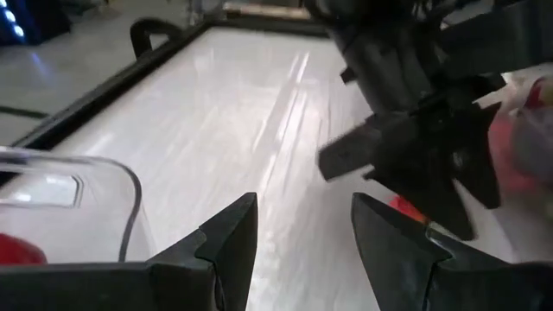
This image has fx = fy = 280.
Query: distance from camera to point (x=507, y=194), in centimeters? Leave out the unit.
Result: 25.3
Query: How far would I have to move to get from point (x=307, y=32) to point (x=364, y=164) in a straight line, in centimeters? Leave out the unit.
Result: 46.8
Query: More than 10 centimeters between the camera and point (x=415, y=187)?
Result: yes
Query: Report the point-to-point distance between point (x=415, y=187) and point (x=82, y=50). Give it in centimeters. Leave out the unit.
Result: 291.6
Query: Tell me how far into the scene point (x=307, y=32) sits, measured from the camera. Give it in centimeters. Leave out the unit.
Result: 54.6
